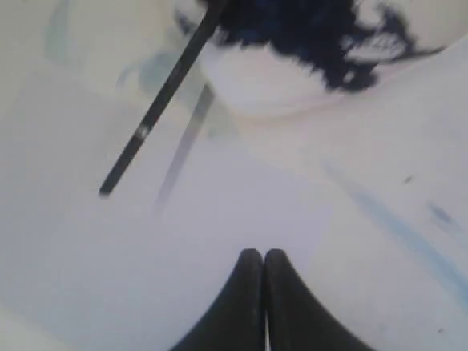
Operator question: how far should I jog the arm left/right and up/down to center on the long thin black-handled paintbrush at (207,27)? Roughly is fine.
Left: 4 cm, then up: 7 cm.
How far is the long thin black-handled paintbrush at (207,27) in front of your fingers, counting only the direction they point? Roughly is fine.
27 cm.
